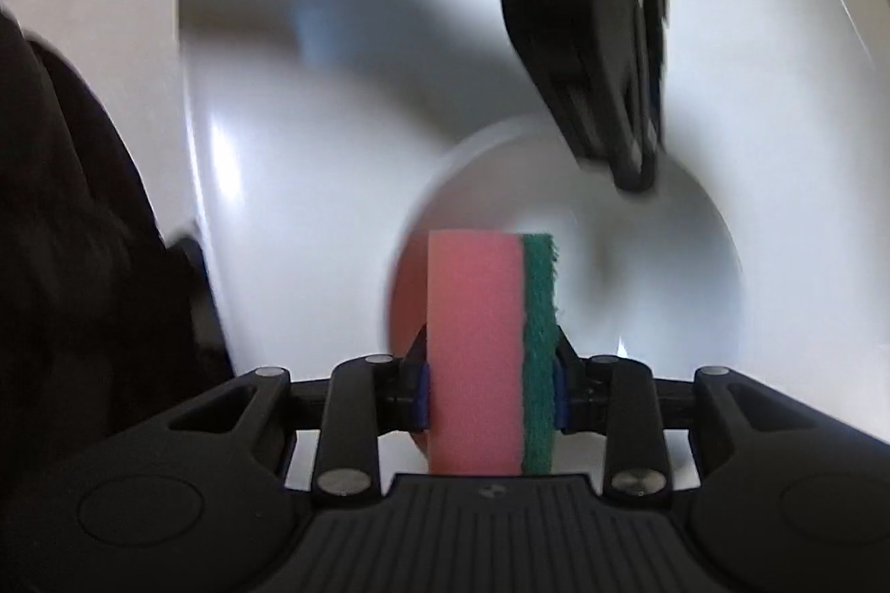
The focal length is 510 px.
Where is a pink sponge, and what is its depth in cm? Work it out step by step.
Pixel: (473, 309)
Edge pixels: (427, 353), (524, 353)
Size in pixels = 524 − 427 = 97 px
Real size ≈ 2.2 cm
Depth = focal length × real size ÷ size in pixels = 510 × 2.2 ÷ 97 = 11.6 cm
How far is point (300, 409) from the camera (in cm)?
8.8
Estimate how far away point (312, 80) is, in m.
0.245
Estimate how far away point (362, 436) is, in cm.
7.0
